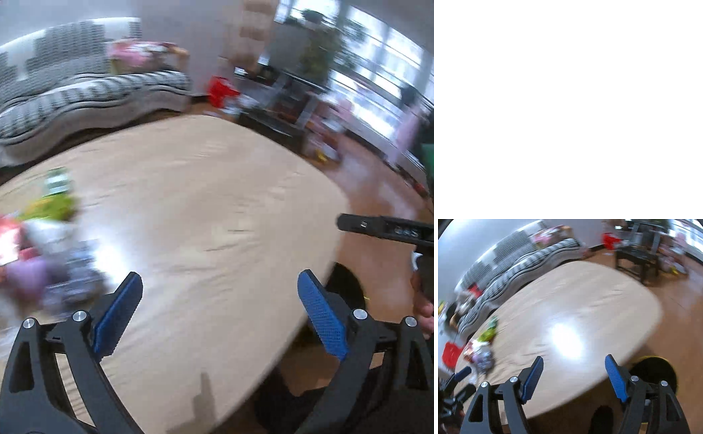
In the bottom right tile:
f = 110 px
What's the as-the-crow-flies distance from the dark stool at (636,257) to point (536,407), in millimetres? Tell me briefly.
It comes to 1166 mm.

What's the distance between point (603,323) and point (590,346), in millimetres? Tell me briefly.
My estimate is 58 mm.

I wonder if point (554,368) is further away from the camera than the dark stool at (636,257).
nope

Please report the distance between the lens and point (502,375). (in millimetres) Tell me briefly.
I'd estimate 239 mm.

